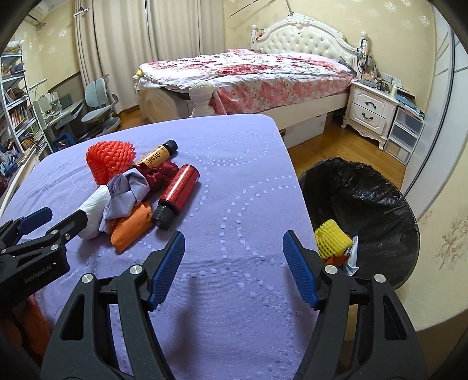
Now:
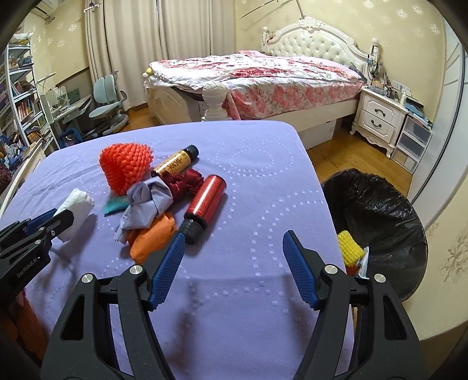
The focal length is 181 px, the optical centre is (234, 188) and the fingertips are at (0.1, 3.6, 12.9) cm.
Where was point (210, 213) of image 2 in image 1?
[182, 199]
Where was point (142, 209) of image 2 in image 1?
[121, 199]
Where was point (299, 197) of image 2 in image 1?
[270, 183]
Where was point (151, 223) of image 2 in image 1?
[131, 211]
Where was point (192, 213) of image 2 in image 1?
[165, 199]
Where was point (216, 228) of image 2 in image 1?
[188, 214]
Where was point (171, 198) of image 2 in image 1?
[147, 187]
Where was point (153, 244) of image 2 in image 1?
[130, 231]
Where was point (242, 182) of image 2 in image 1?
[216, 171]
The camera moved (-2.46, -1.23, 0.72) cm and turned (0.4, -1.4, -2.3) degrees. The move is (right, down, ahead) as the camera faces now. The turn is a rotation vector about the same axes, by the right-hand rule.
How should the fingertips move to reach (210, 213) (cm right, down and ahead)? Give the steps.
Match in image 1: (182, 199)
Lens distortion: small
With the camera's turn undone = (182, 199) rotated by (-0.4, 1.4, 2.3) degrees = (186, 198)
Parallax in x = 186 − 210 = -24 px
Pixels from centre = 186 − 234 = -48 px
Depth = (focal length × move right − pixels from centre × move ahead) / parallax = (181 × (-2.46) − (-48) × 0.72) / (-24) = (-445.26 − (-34.56)) / (-24) = -410.7 / (-24) = 17.1 cm
Right of the camera = (x − centre x) × depth / focal length = (210 − 234) × 17.1 / 181 = -2.3 cm
Down from the camera = (y − centre y) × depth / focal length = (213 − 188) × 17.1 / 181 = 2.4 cm
Offset = (right, down, depth) − fingertips = (-2.3, 2.4, 17.1) − (0.1, 3.6, 12.9) = (-2.4, -1.2, 4.2) cm
Is that point where the fingertips would close? no
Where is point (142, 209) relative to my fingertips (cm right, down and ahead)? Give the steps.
Match in image 1: (121, 199)
Lens distortion: too large to triangulate
Depth by eye ≈ 14.4 cm
Right of the camera ≈ -8.2 cm
Down from the camera ≈ 1.8 cm
Offset = (right, down, depth) − fingertips = (-8.2, 1.8, 14.4) − (0.1, 3.6, 12.9) = (-8.3, -1.8, 1.5) cm
Is that point where the fingertips would close? no
